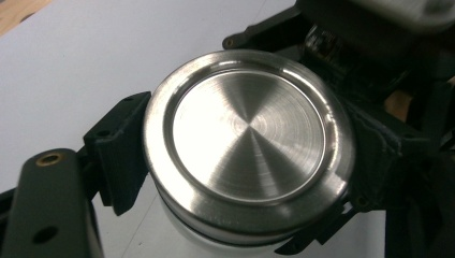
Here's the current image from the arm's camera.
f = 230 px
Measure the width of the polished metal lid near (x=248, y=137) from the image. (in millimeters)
around 68 millimeters
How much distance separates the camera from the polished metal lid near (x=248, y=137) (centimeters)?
around 7.8 centimeters
